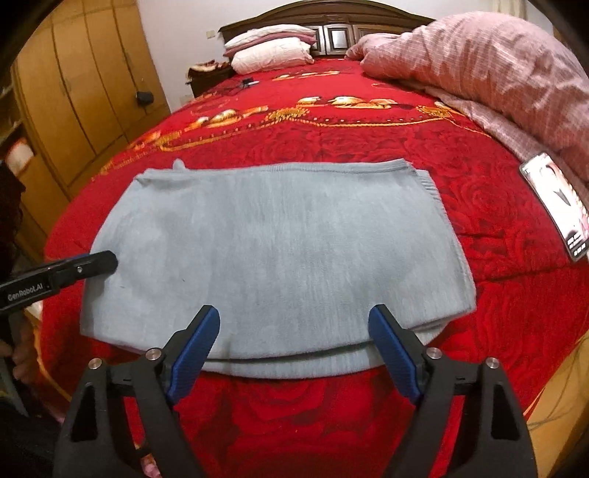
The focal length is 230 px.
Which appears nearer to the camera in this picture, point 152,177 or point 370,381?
point 370,381

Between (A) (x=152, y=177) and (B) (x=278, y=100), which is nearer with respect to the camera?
(A) (x=152, y=177)

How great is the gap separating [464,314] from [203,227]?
0.20m

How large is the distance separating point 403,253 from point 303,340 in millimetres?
78

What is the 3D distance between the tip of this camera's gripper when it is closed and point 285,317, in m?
0.009

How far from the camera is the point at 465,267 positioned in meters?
0.11

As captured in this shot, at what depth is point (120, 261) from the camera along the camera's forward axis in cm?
15.3

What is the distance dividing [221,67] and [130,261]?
6.871 feet

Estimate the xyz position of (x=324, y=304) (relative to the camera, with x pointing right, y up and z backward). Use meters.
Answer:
(0.017, -0.033, -0.128)

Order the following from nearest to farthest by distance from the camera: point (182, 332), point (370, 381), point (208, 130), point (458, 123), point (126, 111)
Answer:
point (182, 332), point (370, 381), point (458, 123), point (208, 130), point (126, 111)

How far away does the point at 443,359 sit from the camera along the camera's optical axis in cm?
6.3

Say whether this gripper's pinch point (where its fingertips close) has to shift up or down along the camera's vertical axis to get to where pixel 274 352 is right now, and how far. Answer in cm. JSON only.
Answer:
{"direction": "down", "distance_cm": 2.3}

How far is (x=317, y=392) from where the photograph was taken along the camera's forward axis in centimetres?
11.3

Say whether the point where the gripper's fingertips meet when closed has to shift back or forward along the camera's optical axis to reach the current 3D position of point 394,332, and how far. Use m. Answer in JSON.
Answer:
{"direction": "back", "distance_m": 0.045}

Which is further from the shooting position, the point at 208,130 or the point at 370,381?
the point at 208,130

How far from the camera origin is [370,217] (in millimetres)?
149

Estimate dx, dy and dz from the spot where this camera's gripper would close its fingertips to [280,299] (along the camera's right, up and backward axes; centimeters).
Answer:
(-1.0, 0.4, -0.9)

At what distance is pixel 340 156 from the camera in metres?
0.24

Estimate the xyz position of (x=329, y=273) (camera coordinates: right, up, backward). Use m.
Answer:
(0.021, -0.016, -0.137)

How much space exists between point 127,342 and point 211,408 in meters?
0.08

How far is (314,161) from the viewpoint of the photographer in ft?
0.78

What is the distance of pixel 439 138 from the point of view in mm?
249

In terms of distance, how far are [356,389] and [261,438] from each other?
0.07m

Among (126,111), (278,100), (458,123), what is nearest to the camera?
(458,123)

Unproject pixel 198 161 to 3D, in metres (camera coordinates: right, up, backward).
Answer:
(-0.140, 0.123, -0.288)

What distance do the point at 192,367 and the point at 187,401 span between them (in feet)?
0.27

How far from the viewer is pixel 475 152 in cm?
22.4
